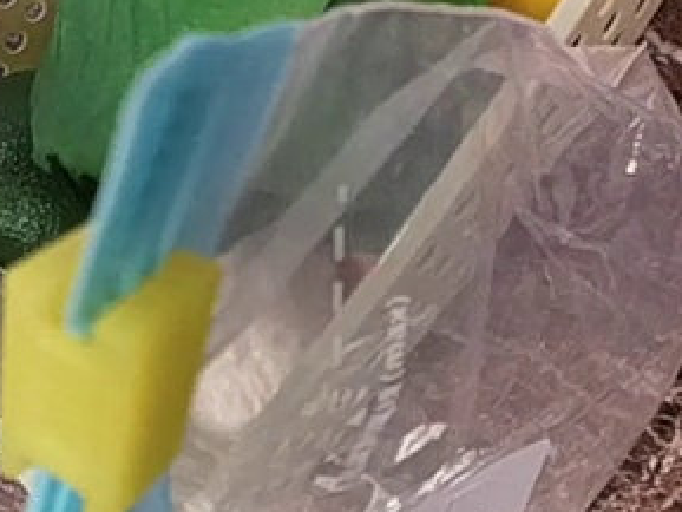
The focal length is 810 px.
- pixel 678,491 or pixel 253,10 nearer camera: Pixel 253,10
- pixel 67,27 depth (from camera): 16.7 centimetres
- depth to pixel 680,338: 20.6 centimetres
